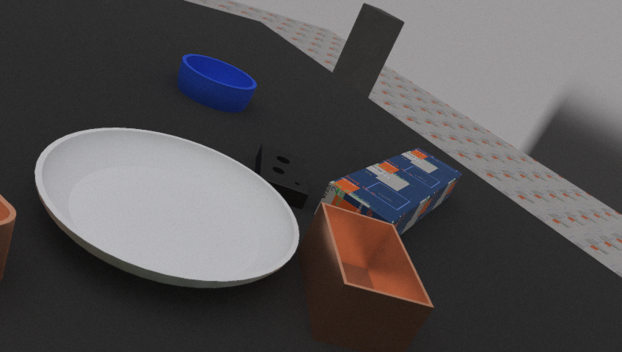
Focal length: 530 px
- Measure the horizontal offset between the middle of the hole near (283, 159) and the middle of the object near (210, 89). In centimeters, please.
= 14.7
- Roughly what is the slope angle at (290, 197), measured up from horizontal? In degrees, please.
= 90
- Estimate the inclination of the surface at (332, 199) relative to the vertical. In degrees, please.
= 0
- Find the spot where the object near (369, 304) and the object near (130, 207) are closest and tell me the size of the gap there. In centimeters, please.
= 1.0
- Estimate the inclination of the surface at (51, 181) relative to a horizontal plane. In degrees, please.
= 44
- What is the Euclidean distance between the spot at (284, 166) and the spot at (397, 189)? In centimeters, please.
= 9.3
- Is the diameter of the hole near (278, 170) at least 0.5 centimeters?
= yes
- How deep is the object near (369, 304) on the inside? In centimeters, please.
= 3.7
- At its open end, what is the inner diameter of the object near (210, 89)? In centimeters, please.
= 6.9
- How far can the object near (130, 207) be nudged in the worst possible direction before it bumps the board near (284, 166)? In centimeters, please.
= 1.8
